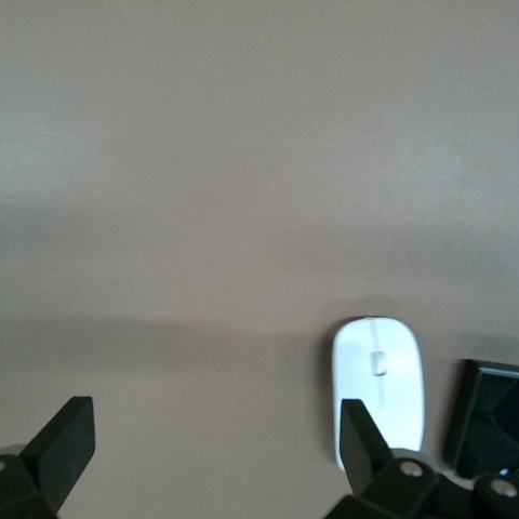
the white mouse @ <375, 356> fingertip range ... 14.1 centimetres
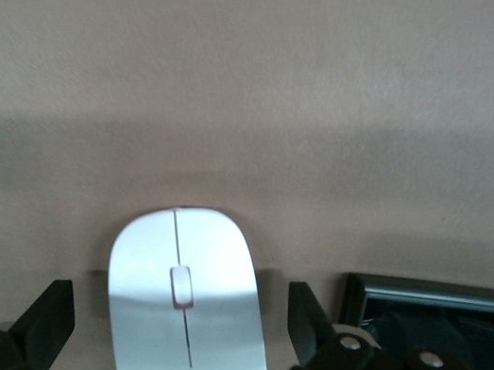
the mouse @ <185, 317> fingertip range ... 3.1 centimetres
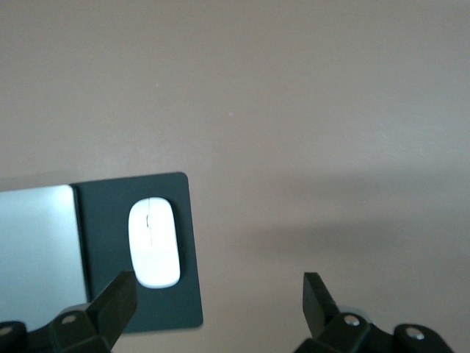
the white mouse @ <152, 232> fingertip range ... 21.5 centimetres
